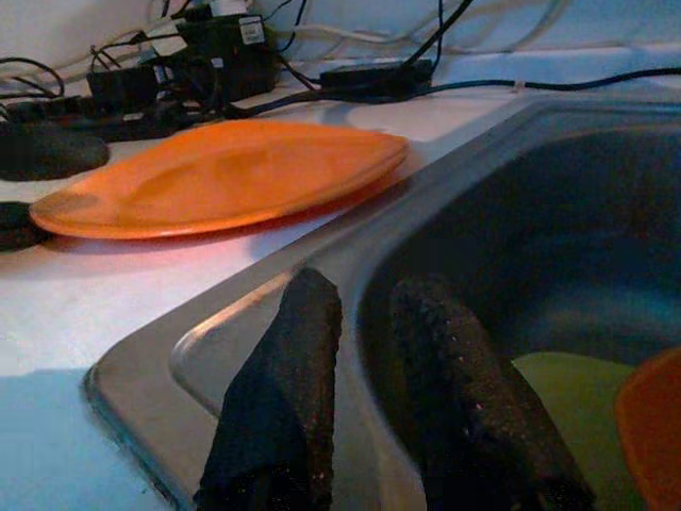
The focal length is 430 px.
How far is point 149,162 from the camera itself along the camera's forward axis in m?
0.333

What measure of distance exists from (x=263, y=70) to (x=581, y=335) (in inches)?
20.96

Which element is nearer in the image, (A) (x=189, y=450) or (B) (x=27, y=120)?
(A) (x=189, y=450)

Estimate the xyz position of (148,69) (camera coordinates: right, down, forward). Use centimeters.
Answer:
(-21.5, -20.7, 48.3)

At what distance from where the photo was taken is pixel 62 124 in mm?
500

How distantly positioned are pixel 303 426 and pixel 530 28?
490mm

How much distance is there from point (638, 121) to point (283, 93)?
0.427 meters

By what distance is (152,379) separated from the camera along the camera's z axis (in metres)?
0.135

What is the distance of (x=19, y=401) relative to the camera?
143mm

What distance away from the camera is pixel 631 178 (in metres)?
0.323

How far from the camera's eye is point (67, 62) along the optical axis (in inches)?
24.97

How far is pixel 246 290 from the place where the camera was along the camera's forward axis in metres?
0.177

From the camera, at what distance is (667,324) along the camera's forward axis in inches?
13.31

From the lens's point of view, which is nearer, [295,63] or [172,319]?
[172,319]

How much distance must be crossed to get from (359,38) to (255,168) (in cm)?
34.0

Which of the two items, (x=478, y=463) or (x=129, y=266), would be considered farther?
(x=129, y=266)

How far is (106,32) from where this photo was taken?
2.118 ft

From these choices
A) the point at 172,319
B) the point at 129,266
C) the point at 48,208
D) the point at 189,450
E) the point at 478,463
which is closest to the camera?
the point at 478,463

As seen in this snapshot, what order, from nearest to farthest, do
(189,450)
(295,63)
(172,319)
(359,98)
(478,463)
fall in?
1. (478,463)
2. (189,450)
3. (172,319)
4. (359,98)
5. (295,63)

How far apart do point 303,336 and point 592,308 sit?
362mm

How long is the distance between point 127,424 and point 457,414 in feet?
0.324

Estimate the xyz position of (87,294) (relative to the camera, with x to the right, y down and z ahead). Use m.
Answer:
(-0.118, 0.020, 0.201)

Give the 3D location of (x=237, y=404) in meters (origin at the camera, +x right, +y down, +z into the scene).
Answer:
(-0.015, 0.023, 0.065)
